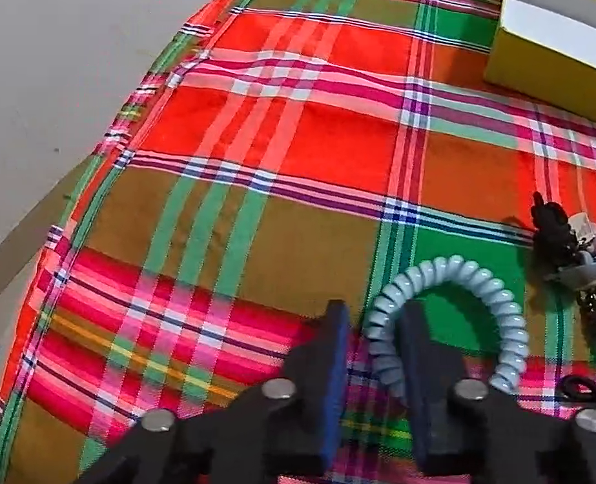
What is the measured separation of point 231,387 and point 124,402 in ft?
0.127

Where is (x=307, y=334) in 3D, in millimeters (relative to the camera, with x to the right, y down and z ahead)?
(3, 30, 127)

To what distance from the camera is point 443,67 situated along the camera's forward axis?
0.190m

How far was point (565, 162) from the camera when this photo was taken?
152 mm

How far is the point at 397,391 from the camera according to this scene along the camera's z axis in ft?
0.370

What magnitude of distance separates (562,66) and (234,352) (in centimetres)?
19.5

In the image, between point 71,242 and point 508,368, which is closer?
point 508,368

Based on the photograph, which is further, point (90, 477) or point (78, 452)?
point (78, 452)

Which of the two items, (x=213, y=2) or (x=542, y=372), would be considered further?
(x=213, y=2)

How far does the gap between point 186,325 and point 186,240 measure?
0.107 feet

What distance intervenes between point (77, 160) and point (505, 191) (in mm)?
828

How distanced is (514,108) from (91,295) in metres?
0.210

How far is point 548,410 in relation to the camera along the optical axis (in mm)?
104

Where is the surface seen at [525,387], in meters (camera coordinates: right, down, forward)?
(0.072, 0.050, 0.110)

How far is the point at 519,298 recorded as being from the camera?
12.4cm

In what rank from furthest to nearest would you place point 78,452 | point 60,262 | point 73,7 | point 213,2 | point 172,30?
1. point 172,30
2. point 73,7
3. point 213,2
4. point 60,262
5. point 78,452

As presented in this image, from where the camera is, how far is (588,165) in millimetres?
150

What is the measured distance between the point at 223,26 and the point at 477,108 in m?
0.162

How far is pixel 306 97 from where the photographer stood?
17.9 cm

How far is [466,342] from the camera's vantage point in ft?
0.394

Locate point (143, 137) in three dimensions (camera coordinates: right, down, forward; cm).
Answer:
(-7.5, -4.7, 17.6)

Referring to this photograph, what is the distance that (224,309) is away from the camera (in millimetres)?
133

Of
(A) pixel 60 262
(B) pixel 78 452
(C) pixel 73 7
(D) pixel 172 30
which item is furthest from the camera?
(D) pixel 172 30
